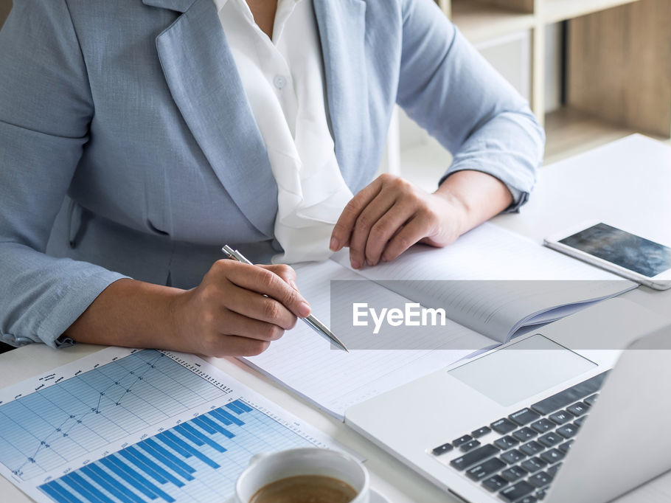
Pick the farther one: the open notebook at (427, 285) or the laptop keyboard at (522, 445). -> the open notebook
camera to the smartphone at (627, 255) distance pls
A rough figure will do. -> 138cm
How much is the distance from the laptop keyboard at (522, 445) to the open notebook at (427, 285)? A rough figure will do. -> 28cm
